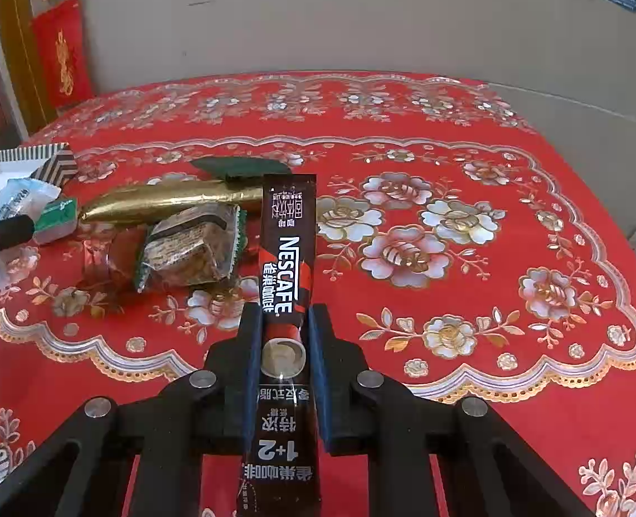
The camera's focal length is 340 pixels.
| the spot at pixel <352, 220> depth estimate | 24.0 centimeters |
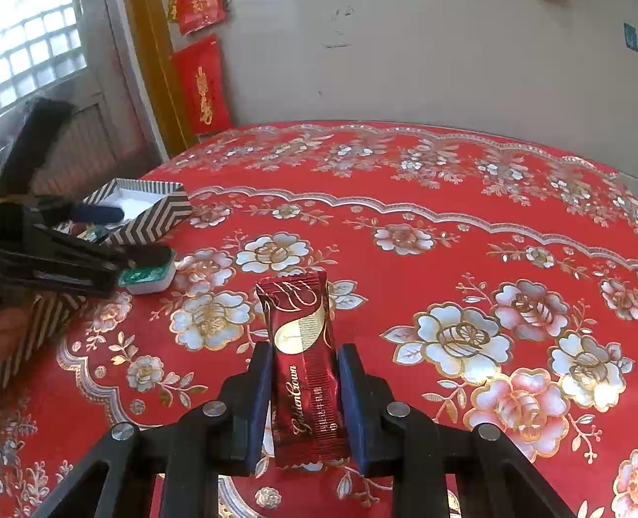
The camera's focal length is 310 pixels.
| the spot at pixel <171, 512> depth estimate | 3.7 centimeters |
